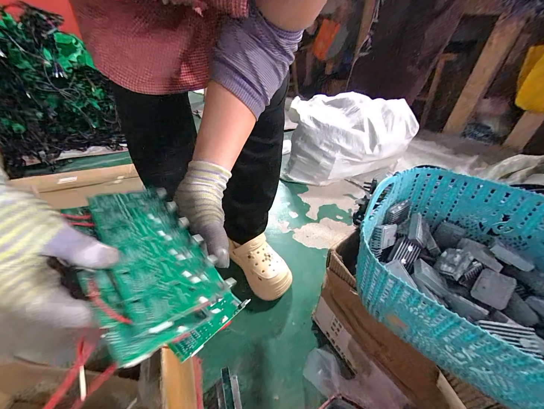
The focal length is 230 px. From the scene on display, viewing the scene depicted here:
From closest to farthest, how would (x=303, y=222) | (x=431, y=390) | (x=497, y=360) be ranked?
1. (x=497, y=360)
2. (x=431, y=390)
3. (x=303, y=222)

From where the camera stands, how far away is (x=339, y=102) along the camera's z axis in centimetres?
107.6

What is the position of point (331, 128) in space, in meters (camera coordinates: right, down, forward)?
(0.240, -0.305, 0.926)

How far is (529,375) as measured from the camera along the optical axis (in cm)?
17.9

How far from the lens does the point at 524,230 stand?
30.9 centimetres

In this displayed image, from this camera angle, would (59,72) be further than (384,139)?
Yes

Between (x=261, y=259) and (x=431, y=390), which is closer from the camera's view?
(x=431, y=390)

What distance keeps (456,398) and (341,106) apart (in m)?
1.035

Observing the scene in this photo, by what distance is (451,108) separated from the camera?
1.432 metres

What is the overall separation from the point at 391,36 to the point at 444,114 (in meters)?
0.646

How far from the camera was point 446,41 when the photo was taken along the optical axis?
1056 millimetres

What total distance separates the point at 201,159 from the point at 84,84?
1271 millimetres

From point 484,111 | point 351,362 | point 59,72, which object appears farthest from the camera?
point 484,111

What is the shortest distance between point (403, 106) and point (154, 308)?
1142 mm

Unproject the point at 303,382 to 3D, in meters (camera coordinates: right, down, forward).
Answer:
(0.063, 0.354, 0.459)

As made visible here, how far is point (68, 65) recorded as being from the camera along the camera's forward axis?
42.20 inches

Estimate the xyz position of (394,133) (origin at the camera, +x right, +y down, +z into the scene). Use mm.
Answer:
(496, -286, 933)

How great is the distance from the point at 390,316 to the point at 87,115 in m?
1.460

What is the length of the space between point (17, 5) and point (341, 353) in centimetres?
168.6

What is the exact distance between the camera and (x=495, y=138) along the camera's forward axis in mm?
1287

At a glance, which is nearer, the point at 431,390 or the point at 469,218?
the point at 431,390

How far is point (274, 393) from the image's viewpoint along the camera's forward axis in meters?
0.454

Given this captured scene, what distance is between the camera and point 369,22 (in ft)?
5.317
